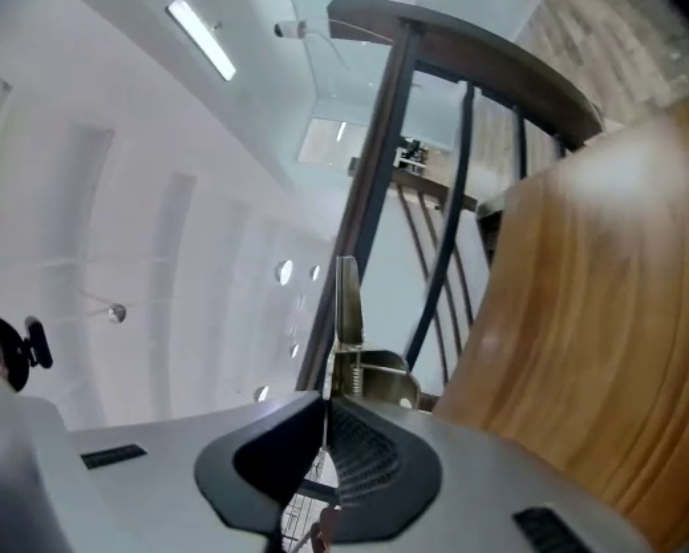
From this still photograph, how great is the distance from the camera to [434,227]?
202.7 centimetres

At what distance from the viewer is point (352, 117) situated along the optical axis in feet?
10.052

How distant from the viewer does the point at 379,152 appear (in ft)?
1.519

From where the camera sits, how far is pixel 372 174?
465mm
